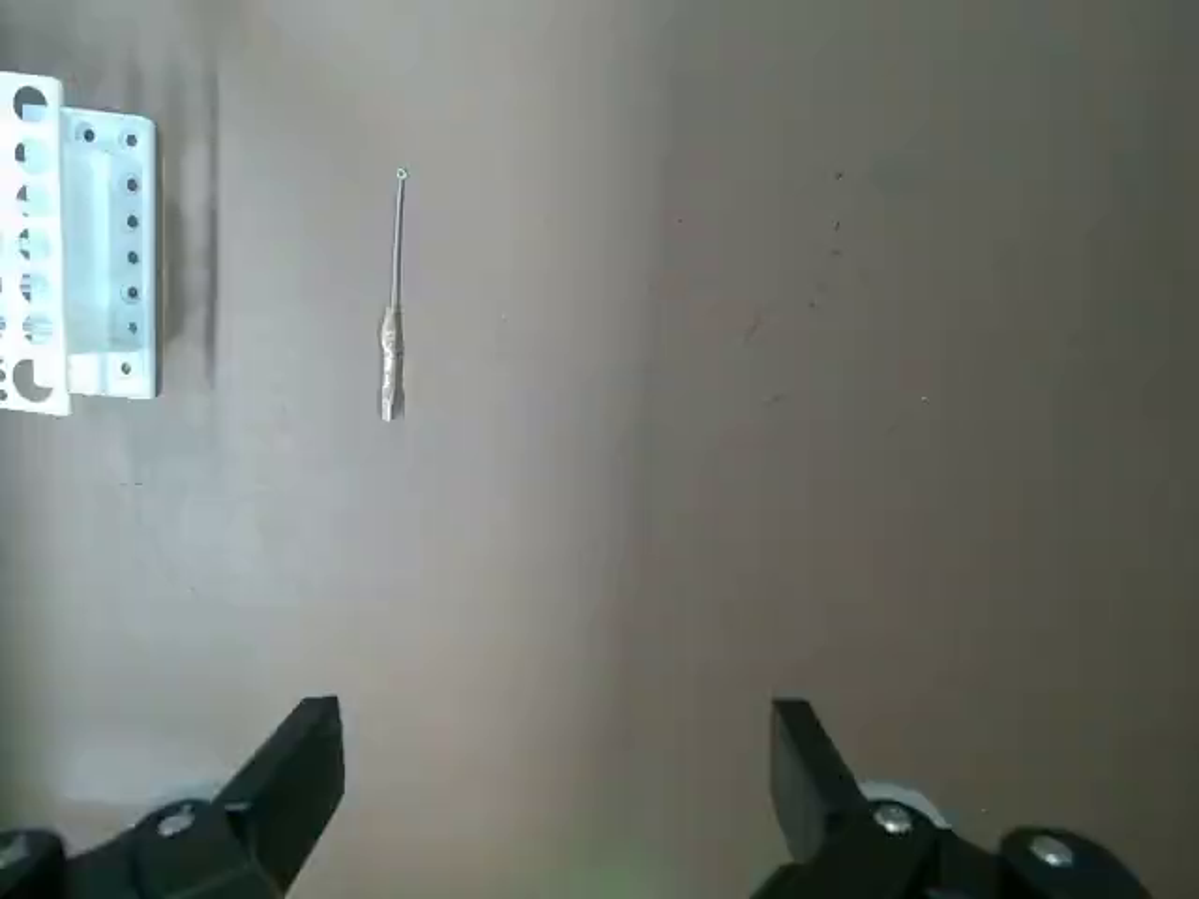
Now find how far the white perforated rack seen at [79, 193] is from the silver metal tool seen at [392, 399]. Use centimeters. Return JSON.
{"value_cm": 27.3}

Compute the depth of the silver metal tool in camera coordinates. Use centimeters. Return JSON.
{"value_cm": 58.3}

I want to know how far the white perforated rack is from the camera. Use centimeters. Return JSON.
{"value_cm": 53.8}

